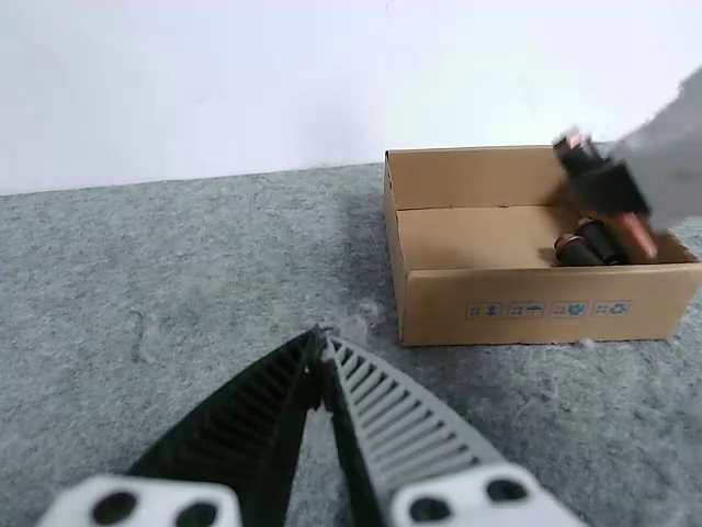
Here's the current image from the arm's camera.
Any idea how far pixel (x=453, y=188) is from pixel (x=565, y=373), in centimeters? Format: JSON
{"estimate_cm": 17.0}
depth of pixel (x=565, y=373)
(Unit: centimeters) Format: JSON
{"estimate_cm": 25.8}
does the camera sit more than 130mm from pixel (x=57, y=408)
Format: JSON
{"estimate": true}
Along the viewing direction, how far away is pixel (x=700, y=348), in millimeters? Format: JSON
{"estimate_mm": 268}
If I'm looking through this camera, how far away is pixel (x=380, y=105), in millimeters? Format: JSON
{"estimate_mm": 439}
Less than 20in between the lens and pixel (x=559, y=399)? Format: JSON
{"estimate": true}
